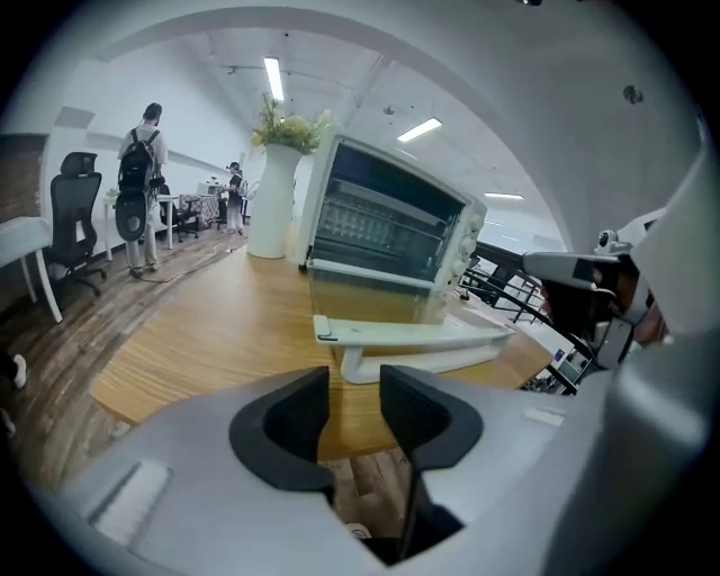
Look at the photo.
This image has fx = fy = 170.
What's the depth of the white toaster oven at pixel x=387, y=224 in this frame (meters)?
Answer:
0.335 meters
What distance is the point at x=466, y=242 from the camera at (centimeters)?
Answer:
36.4 centimeters
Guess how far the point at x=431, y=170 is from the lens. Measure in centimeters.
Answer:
28.1 centimeters
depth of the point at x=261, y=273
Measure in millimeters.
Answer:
272 millimeters
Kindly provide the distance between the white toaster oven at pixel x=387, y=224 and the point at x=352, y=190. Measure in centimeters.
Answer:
9.8 centimeters
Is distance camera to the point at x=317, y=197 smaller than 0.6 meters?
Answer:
Yes
